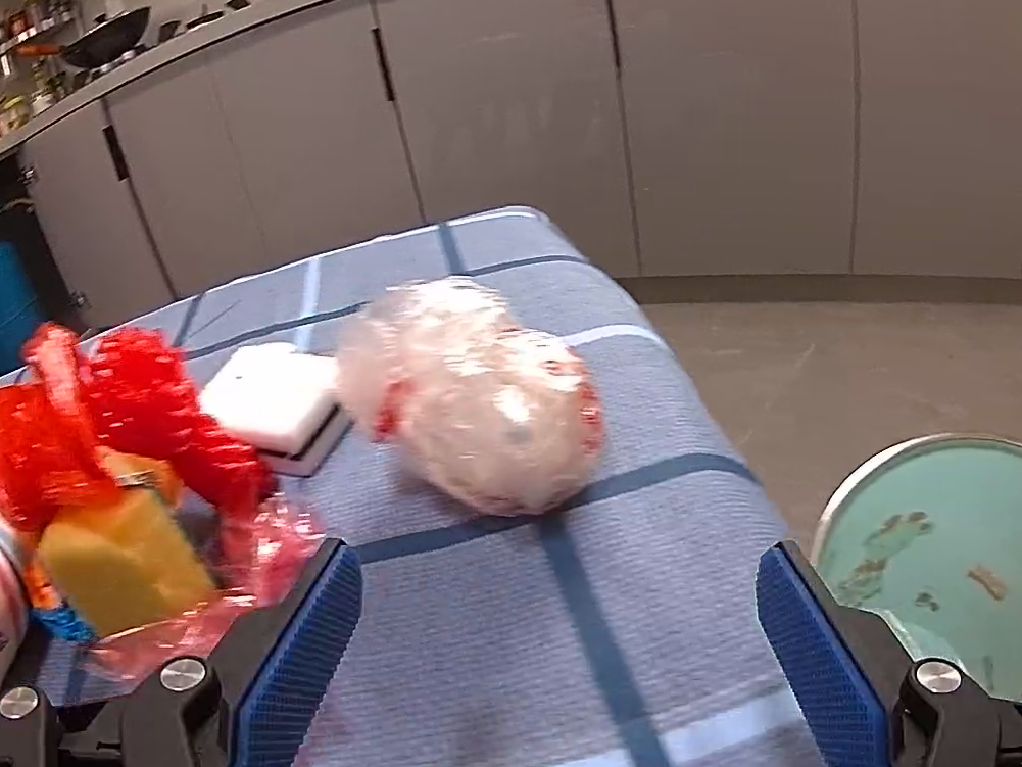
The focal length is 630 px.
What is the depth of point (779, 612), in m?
0.101
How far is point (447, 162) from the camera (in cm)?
116.3
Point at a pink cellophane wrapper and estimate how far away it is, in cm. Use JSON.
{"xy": [489, 404], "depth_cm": 19.3}
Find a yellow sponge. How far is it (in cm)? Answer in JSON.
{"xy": [126, 566], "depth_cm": 15.7}
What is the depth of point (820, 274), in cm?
116.4
